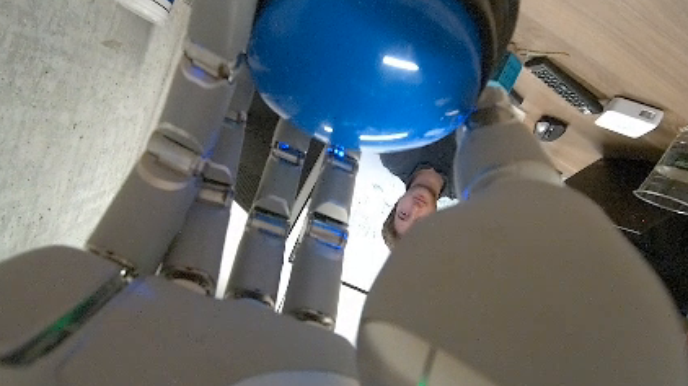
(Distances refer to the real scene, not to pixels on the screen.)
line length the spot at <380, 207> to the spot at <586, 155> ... 115 cm
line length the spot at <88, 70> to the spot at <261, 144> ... 41 cm
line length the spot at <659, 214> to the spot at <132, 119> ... 138 cm
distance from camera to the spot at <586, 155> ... 111 cm
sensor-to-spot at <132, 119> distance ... 113 cm
